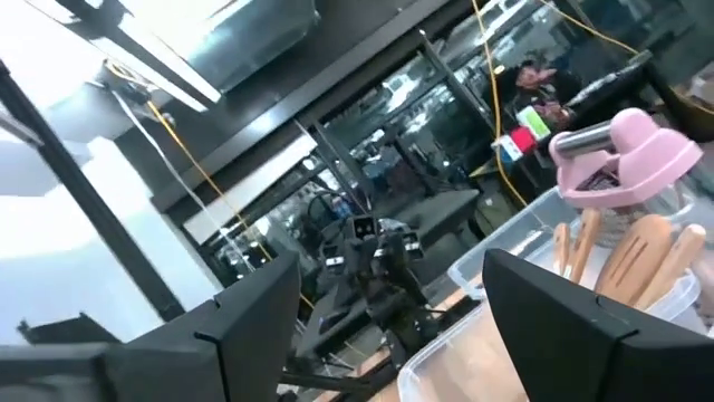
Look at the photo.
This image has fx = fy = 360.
If I'm looking through this camera, how far away is the spot at column 662, row 102? Roughly is fine. -> 306 centimeters
In terms of distance to the camera, which is greater: the spot at column 626, row 290 or the spot at column 349, row 38? -> The spot at column 349, row 38
distance camera the spot at column 319, row 61
Roughly is fine. -> 376 centimeters
please estimate depth for the spot at column 340, row 108
Roughly is fine. -> 392 centimeters
Could you estimate how far the spot at column 201, row 213 is from the camera? Roughly is fine. -> 385 centimeters
